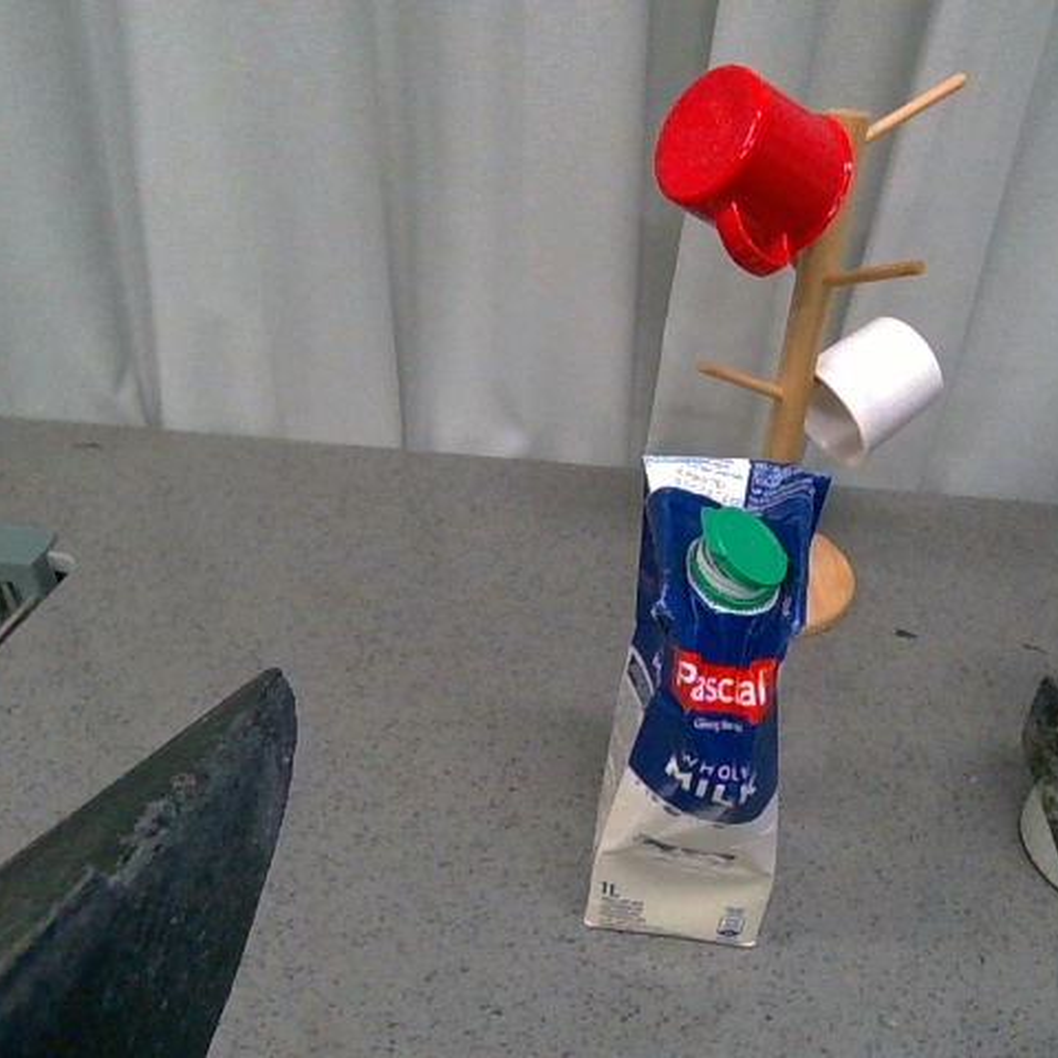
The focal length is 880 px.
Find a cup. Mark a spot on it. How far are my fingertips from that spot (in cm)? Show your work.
Where the fingertips would meet: pixel (652, 728), depth ≈ 10.2 cm
Cup: pixel (754, 164), depth ≈ 39.2 cm
Ahead = object depth - fingertip depth = 39.2 - 10.2 = 29.0 cm
Right of the fingertips ≈ 7.1 cm
Down from the fingertips ≈ -19.1 cm
Distance = sqrt(ahead^2 + right^2 + down^2) = sqrt(29.0^2 + 7.1^2 + (-19.1)^2) = 35.4 cm
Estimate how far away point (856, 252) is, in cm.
60.0
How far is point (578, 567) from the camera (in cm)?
60.1
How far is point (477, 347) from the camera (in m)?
0.68
